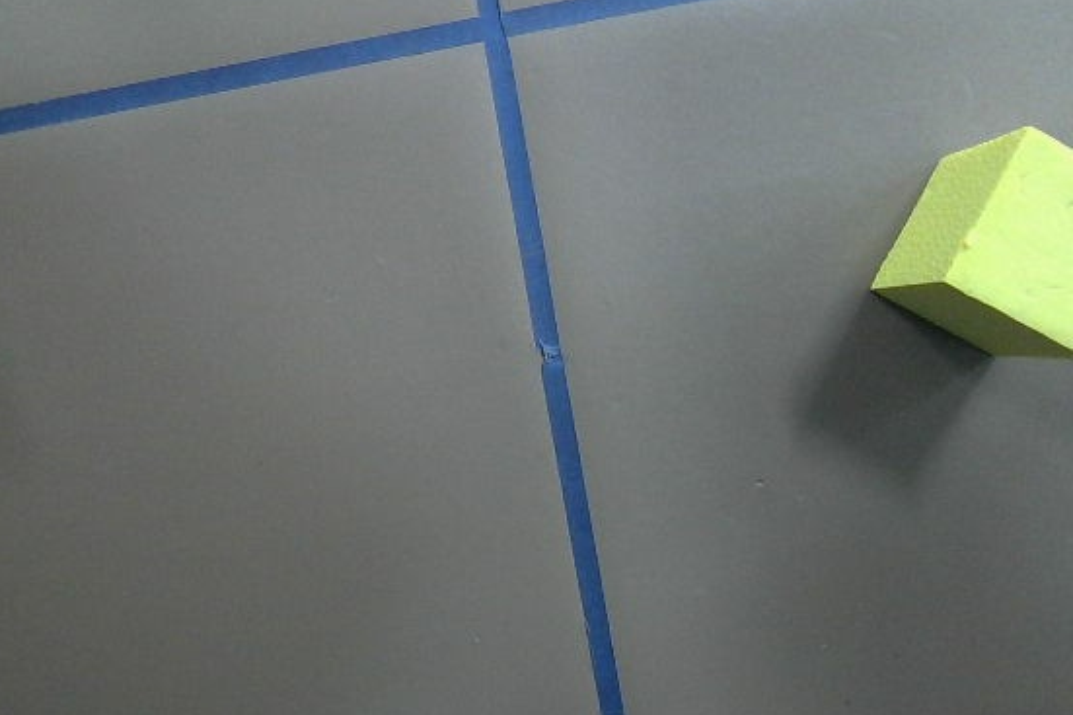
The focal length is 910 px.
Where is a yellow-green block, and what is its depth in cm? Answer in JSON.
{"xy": [980, 263], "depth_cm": 31.4}
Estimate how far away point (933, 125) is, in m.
0.366
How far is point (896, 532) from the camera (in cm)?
37.8
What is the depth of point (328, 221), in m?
0.370
